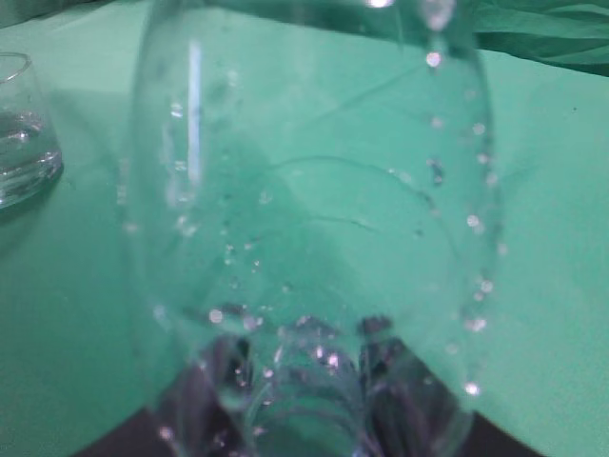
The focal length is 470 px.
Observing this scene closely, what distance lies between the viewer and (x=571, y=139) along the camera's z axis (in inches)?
11.73

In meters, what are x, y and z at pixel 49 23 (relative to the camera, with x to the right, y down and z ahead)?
(-0.370, -0.271, 0.678)

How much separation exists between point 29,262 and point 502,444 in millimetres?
267

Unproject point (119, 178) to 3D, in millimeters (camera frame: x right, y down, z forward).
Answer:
(-128, -23, 320)

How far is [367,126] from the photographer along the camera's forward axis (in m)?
0.346

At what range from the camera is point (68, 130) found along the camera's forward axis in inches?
15.03

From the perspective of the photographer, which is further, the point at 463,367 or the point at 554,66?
the point at 554,66

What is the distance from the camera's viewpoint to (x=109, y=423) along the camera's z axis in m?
0.177

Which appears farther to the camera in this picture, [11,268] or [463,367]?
[11,268]

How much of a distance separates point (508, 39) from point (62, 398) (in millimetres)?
438

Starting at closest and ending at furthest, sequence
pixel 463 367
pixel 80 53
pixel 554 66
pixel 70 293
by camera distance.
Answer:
pixel 463 367 < pixel 70 293 < pixel 554 66 < pixel 80 53

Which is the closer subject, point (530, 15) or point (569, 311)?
point (569, 311)

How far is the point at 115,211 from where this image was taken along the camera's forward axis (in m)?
0.290

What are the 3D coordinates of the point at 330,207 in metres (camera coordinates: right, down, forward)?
(0.014, -0.003, 0.273)

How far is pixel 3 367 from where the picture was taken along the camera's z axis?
8.08 inches

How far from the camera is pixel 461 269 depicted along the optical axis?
0.223 m

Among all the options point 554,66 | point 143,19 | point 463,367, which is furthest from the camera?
point 143,19

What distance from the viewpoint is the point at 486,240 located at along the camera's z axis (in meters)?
0.235

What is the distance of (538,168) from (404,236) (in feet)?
0.317

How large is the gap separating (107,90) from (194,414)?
1.413ft

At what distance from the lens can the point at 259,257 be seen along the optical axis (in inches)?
9.63

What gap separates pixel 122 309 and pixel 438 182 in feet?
0.624

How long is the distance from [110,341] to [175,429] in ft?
0.516
